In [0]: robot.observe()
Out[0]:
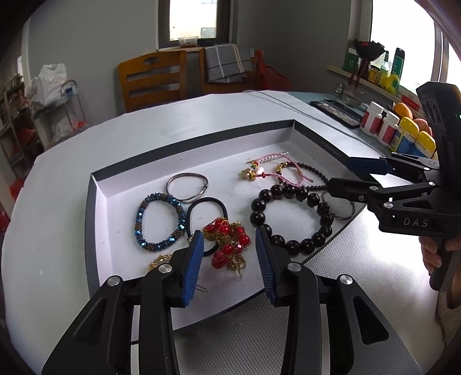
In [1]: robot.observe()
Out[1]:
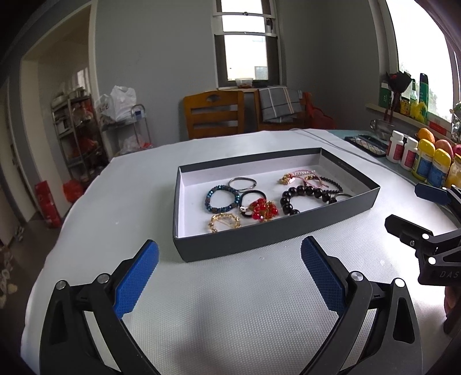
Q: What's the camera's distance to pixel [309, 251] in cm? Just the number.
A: 9.6
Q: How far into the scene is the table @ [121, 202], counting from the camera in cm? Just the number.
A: 28.9
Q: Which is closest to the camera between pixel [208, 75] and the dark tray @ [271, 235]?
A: dark tray @ [271, 235]
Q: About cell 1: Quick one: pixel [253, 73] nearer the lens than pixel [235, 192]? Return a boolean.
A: False
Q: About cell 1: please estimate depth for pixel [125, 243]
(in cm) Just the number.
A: 20.5
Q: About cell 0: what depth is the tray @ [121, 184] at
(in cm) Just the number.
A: 17.8
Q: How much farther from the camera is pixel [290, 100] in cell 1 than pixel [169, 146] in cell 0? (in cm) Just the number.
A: 87.1
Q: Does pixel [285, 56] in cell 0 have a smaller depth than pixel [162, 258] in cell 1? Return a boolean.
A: False
